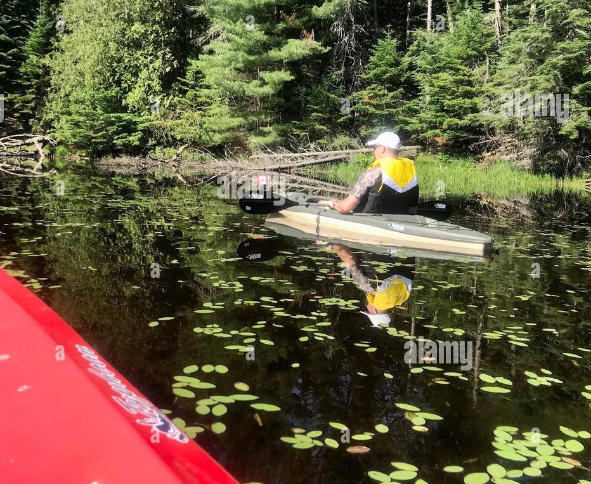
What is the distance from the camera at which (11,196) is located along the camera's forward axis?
12112mm

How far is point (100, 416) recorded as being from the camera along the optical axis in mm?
2244

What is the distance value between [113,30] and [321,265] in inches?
938

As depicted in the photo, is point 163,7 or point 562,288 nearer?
point 562,288

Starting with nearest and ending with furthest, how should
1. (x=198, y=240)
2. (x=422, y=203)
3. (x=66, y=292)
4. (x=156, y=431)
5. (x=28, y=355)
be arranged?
(x=156, y=431) → (x=28, y=355) → (x=66, y=292) → (x=198, y=240) → (x=422, y=203)

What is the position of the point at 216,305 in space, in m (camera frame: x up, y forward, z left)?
(-0.67, 5.41, 0.85)

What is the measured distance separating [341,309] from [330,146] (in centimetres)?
1791

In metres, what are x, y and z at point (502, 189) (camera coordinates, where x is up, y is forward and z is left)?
(1.86, 18.52, -7.23)

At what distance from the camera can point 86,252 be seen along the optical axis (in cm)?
716

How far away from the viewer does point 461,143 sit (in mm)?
24754

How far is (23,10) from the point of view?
3145cm

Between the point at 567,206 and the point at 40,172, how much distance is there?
57.7ft

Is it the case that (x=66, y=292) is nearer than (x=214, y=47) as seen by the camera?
Yes

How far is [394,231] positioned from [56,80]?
25.7 metres

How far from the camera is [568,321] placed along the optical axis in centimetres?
556

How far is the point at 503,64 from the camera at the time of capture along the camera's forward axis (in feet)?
69.8

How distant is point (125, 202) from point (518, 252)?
8.72 m

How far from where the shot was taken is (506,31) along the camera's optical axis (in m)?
24.6

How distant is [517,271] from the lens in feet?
24.7

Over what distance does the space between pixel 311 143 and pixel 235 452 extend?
21.1m

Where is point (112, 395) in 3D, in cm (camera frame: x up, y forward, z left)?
(-74, 244, 89)

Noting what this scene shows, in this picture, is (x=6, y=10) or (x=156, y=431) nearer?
(x=156, y=431)

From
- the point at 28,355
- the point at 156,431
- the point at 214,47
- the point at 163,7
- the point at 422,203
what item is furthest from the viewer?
the point at 163,7
